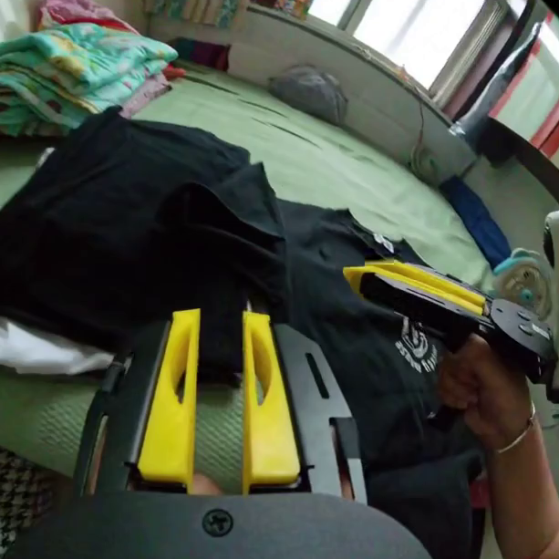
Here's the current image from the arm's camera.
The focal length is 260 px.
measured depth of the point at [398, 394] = 46cm.
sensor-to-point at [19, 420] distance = 16cm.
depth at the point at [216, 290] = 34cm.
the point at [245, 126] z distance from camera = 92cm.
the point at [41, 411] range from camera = 18cm.
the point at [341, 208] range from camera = 76cm.
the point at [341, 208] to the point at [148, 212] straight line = 58cm.
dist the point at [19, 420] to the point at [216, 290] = 32cm.
